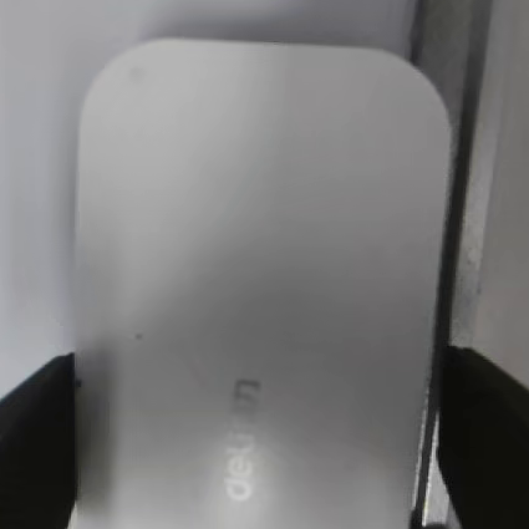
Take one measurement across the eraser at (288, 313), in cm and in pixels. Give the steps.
Actual size ≈ 6.1 cm
Endpoints: (84, 313), (433, 313)
Size in pixels = 433 - 84 = 349 px
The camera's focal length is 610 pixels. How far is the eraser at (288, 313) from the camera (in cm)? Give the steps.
Distance from the camera = focal length · actual size / size in pixels = 610 · 6.1 / 349 = 10.7 cm
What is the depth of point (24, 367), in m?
0.143
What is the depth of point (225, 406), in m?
0.107
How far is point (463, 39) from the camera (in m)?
0.117
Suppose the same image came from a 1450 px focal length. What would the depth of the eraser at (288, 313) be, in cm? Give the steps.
Distance from the camera = focal length · actual size / size in pixels = 1450 · 6.1 / 349 = 25.3 cm
